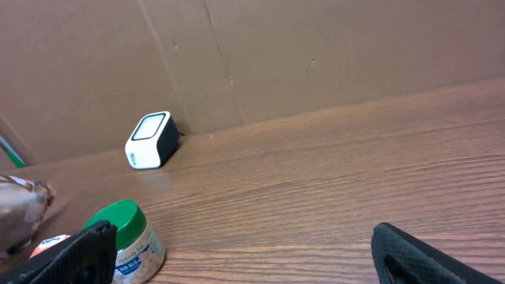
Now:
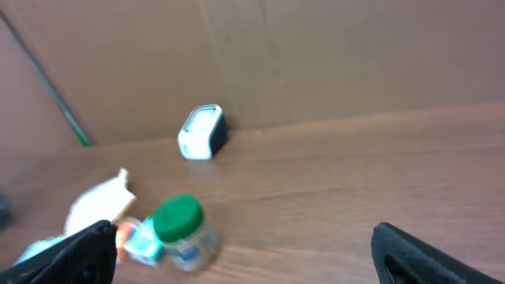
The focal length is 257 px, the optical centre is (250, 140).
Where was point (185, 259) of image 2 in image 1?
[123, 271]
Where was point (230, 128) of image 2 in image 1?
[181, 134]
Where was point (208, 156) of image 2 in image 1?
[157, 163]
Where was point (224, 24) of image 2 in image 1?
[168, 25]
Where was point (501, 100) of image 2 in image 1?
[429, 91]
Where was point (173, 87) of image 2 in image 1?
[119, 94]
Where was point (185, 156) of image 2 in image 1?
[133, 166]
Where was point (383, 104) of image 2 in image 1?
[329, 100]
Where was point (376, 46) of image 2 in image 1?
[318, 44]
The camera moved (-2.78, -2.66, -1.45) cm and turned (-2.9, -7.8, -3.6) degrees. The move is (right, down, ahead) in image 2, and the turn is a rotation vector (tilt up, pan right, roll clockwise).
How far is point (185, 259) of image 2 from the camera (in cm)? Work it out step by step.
Match in image 1: (123, 271)
Lens distortion: small
Corrected for the turn = (123, 271) rotated by (2.9, 7.8, 3.6) degrees = (159, 242)
Parallax in x = 159 - 185 = -26 px
Pixels from centre = 159 - 250 = -91 px
Depth = (focal length × move right - pixels from centre × move ahead) / parallax = (257 × (-2.78) - (-91) × (-1.45)) / (-26) = (-714.46 - 131.95) / (-26) = -846.41 / (-26) = 32.6 cm
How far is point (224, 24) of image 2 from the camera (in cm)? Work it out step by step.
Match in image 1: (168, 25)
Lens distortion: small
Corrected for the turn = (168, 25) rotated by (2.9, 7.8, 3.6) degrees = (211, 9)
Parallax in y = 9 - 24 = -15 px
Pixels from centre = 9 - 140 = -131 px
Depth = (focal length × move down - pixels from centre × move ahead) / parallax = (257 × (-2.66) - (-131) × (-1.45)) / (-15) = (-683.62 - 189.95) / (-15) = -873.57 / (-15) = 58.2 cm
